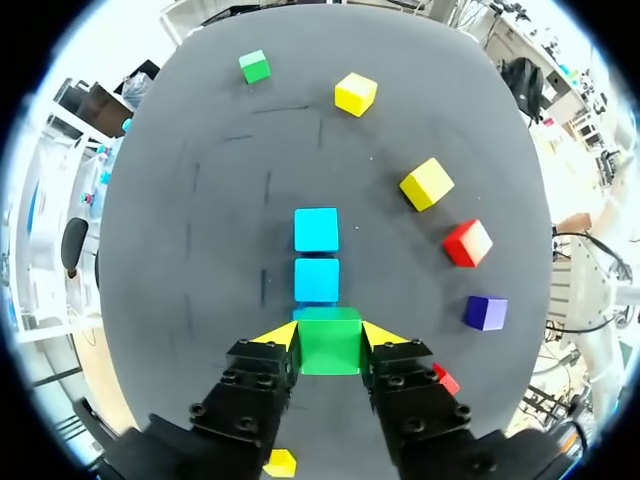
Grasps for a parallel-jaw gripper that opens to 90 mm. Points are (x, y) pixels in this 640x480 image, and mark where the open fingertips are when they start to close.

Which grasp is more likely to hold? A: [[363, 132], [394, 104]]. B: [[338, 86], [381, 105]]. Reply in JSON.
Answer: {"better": "B", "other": "misses"}

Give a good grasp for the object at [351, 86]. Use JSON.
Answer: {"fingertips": [[333, 90], [377, 111]]}

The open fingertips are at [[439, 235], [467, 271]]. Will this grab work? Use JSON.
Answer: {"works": true}

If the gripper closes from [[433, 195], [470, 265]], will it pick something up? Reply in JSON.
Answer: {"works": false, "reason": "blocked"}

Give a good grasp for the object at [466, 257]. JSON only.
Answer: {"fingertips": [[434, 222], [485, 264]]}

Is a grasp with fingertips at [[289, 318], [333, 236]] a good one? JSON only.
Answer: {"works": false, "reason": "finger_hits_object"}

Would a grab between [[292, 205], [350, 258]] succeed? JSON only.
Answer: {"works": true}

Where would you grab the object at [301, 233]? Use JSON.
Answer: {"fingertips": [[287, 235], [349, 234]]}

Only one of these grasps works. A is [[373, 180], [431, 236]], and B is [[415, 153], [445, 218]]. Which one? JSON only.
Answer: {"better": "B", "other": "slips"}

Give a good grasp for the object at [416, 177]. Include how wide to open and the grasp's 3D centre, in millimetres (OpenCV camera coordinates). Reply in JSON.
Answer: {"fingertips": [[392, 158], [450, 217]], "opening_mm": 76, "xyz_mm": [84, -51, 171]}

